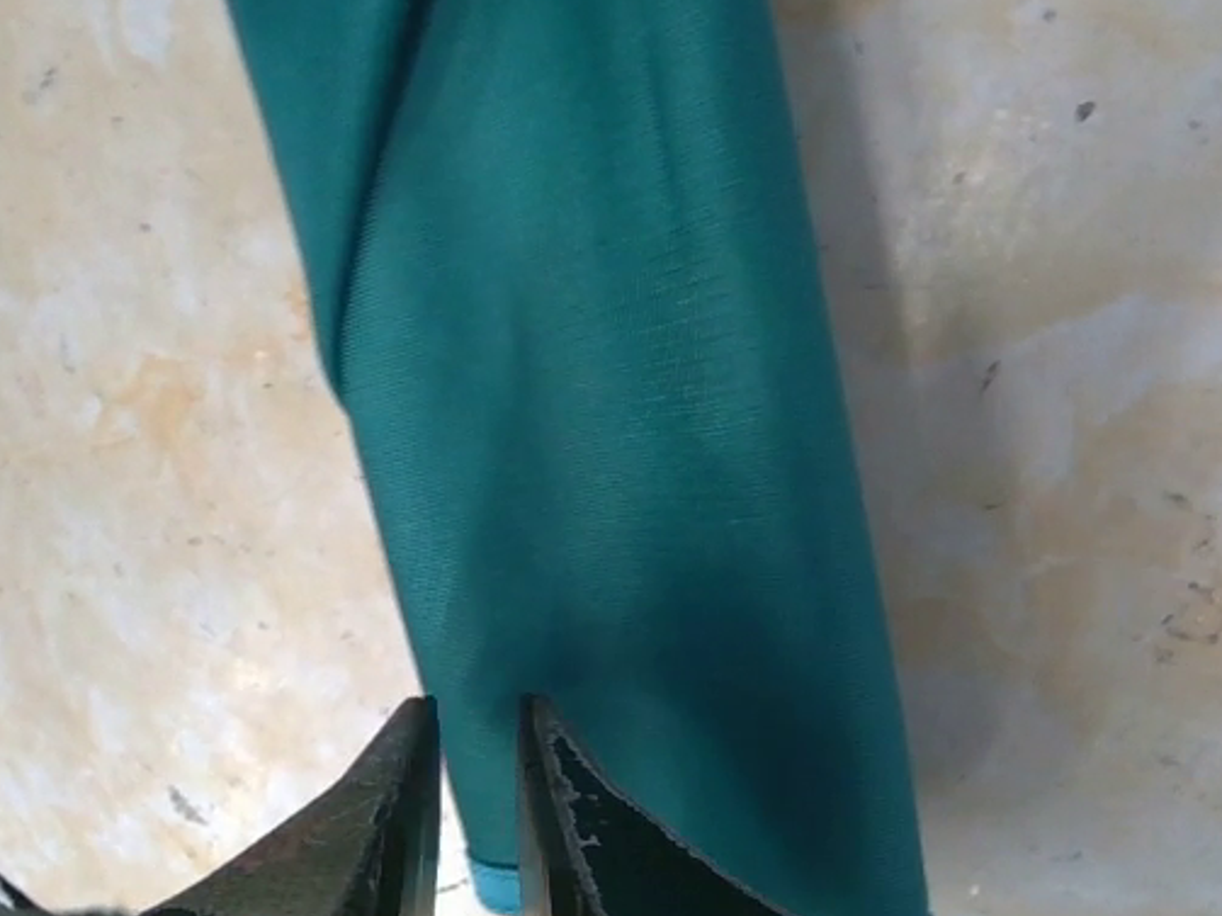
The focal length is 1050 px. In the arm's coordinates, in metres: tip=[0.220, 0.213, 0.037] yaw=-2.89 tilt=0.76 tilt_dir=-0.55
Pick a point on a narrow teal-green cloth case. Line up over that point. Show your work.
Narrow teal-green cloth case: at (530, 127)
Where the gripper would land: (572, 651)
Error right in the picture ~ -0.001 m
Error up in the picture ~ 0.078 m
Picture right, in the arm's axes = (cos(yaw), sin(yaw)) = (cos(-2.89), sin(-2.89)) = (-0.969, -0.249)
Picture up, in the arm's axes = (-sin(yaw), cos(yaw)) = (0.249, -0.969)
Move = error right * picture right + error up * picture up = -0.001 * (-0.969, -0.249) + 0.078 * (0.249, -0.969) = (0.020, -0.075) m
Goal = tip + move = (0.220, 0.213) + (0.020, -0.075) = (0.240, 0.138) m
Length of the move = sqrt(0.020**2 + (-0.075)**2) = 0.078 m
Lined up to begin with (within 0.02 m)? 0.078 >= 0.02, so no
